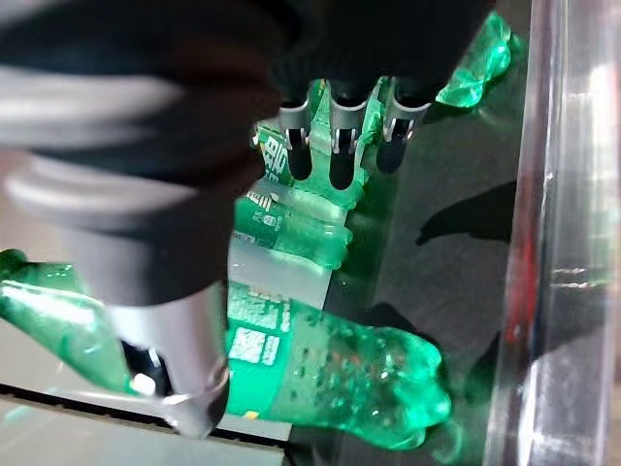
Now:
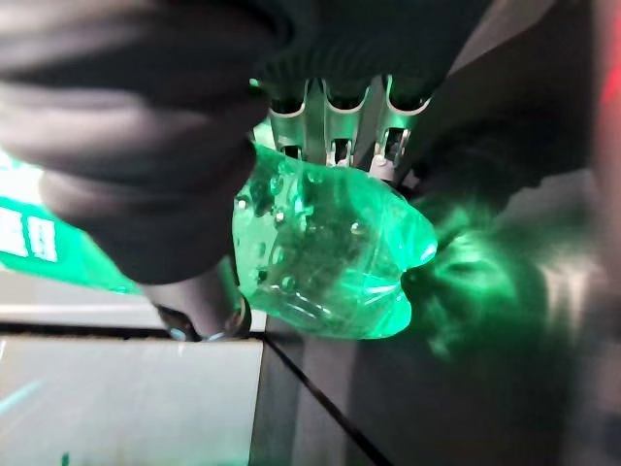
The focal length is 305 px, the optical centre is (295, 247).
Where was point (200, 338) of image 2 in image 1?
on the gripper
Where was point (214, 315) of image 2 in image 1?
on the gripper
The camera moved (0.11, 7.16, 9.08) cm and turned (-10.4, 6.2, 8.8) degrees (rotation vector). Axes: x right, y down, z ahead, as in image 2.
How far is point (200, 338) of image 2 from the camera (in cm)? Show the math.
Same point in image 1: it moves with the camera, so can't triangulate
Depth by eye ≈ 9.4 cm
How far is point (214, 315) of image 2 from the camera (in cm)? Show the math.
Same point in image 1: it moves with the camera, so can't triangulate
Depth by eye ≈ 8.6 cm
